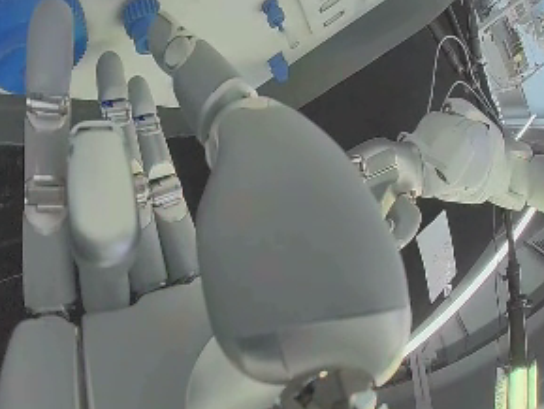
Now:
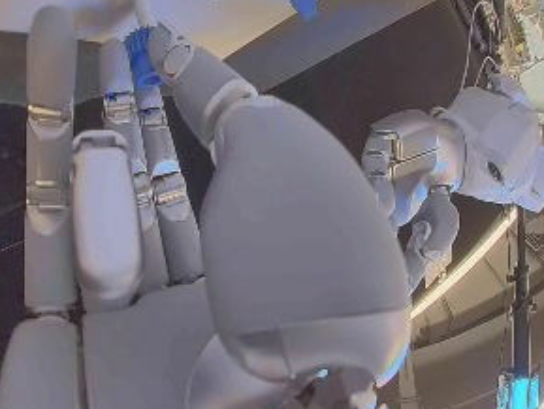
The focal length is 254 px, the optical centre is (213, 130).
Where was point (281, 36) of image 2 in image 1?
[269, 90]
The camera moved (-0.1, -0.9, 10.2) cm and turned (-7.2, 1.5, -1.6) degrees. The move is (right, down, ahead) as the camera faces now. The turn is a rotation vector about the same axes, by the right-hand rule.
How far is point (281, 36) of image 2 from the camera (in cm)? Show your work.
Match in image 1: (269, 90)
Lens distortion: too large to triangulate
Estimated depth ~ 30.6 cm
